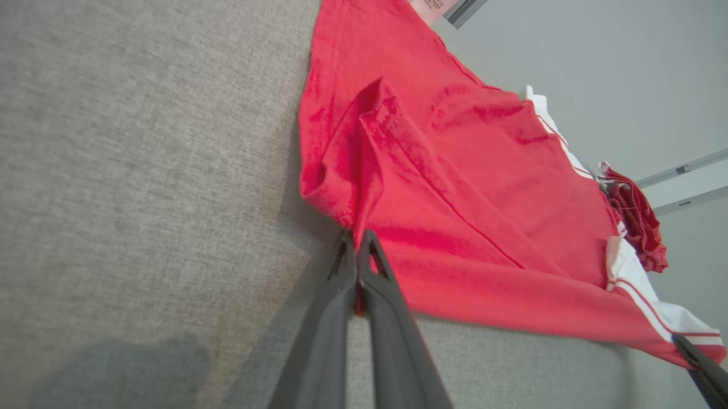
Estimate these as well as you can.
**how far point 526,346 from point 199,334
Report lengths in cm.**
19.2 cm

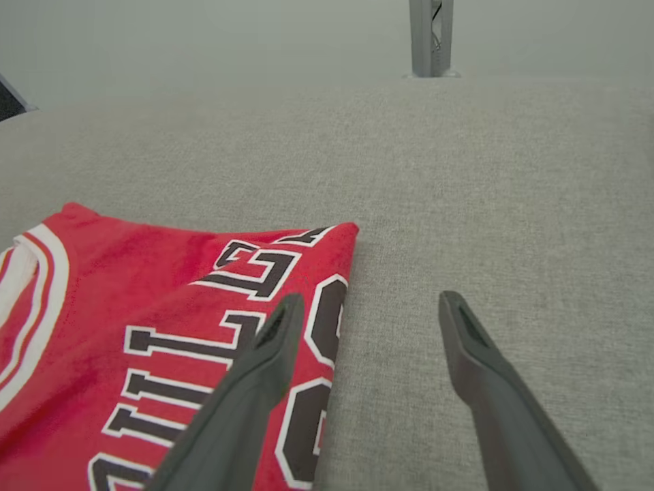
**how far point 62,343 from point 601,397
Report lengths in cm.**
24.1 cm

